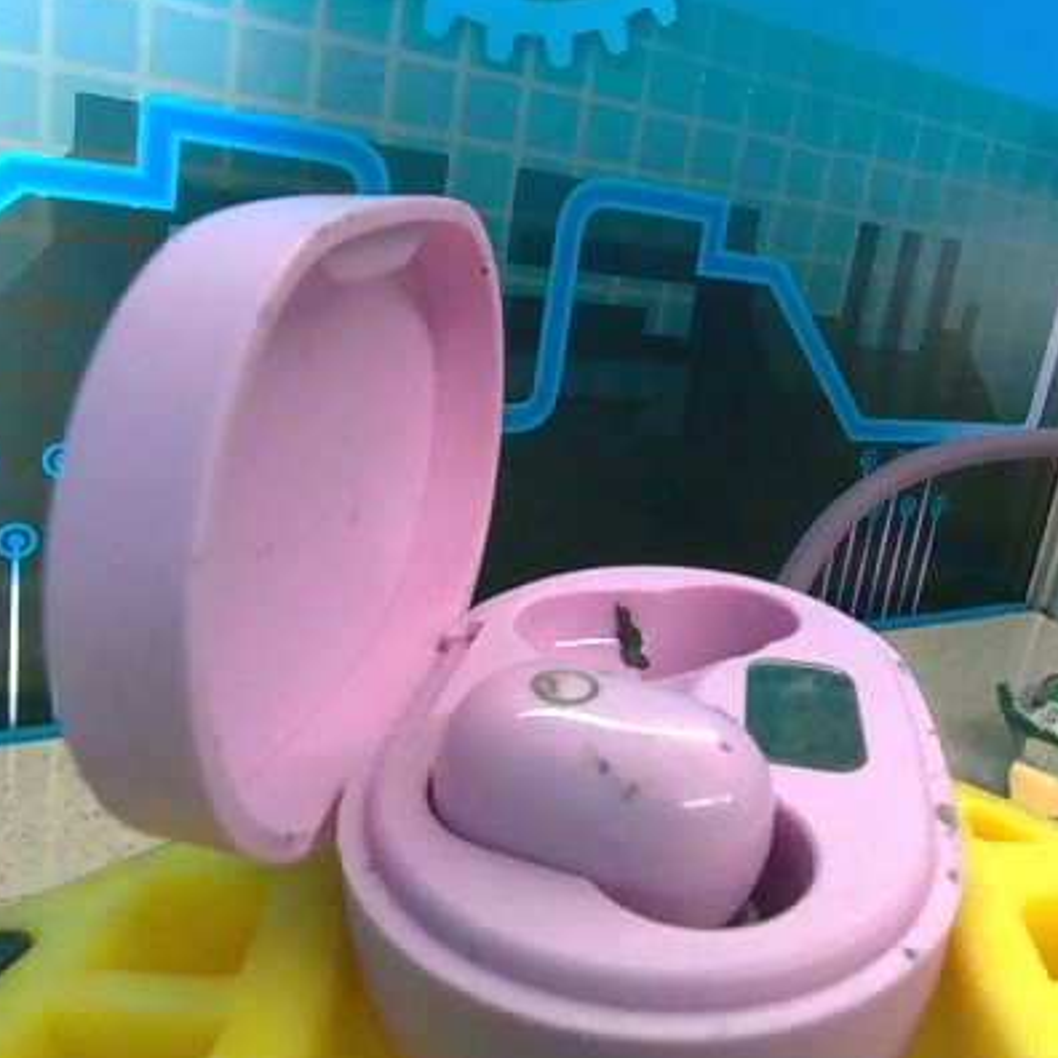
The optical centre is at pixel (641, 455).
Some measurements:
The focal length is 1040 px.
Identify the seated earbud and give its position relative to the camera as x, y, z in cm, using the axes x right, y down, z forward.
(-0.2, 1.8, 5.8)
